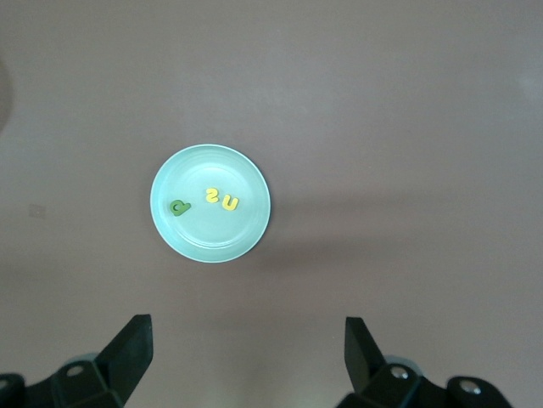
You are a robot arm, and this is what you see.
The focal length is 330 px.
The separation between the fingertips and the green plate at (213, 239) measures 416 millimeters.
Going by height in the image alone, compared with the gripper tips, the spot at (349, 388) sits lower.
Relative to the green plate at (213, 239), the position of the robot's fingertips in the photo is lower.
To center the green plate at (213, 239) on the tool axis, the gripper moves 90 millimeters left and 46 millimeters down.
